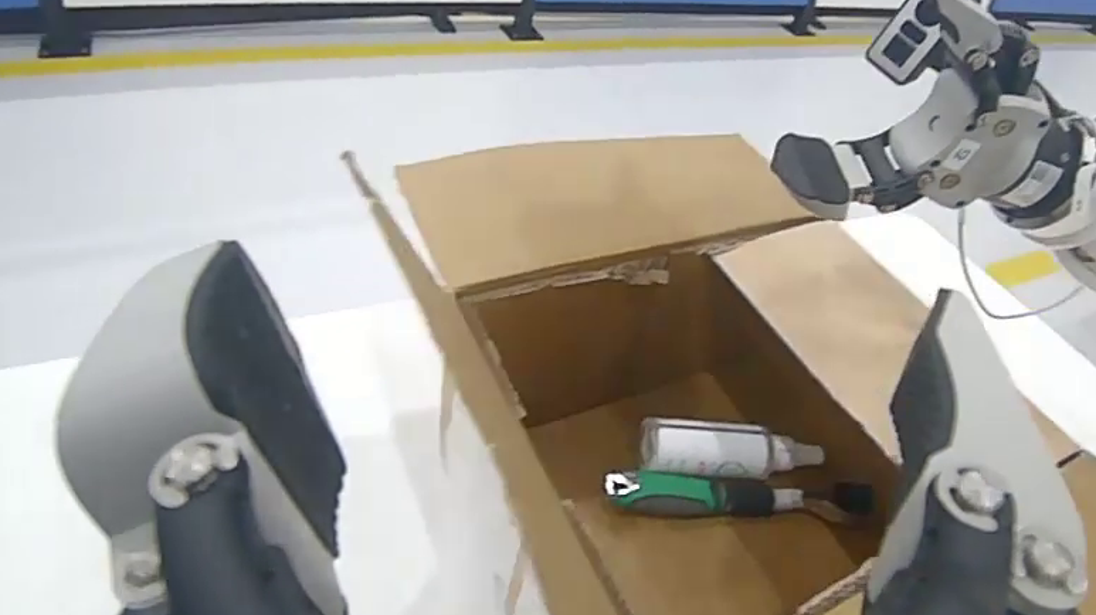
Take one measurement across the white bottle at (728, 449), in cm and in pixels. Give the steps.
Real size ≈ 14.2 cm
Opposite edges: (641, 444), (824, 456)
Size in pixels = √((824 − 641)² + (456 − 444)²) = 183 px
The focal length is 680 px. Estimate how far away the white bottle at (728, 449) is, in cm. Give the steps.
Distance from the camera = focal length × real size ÷ size in pixels = 680 × 14.2 ÷ 183 = 52.8 cm
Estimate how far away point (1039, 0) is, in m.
4.00
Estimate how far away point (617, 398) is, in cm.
54.9
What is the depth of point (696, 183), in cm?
52.3
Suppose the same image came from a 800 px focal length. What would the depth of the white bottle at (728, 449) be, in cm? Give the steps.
Distance from the camera = focal length × real size ÷ size in pixels = 800 × 14.2 ÷ 183 = 62.1 cm
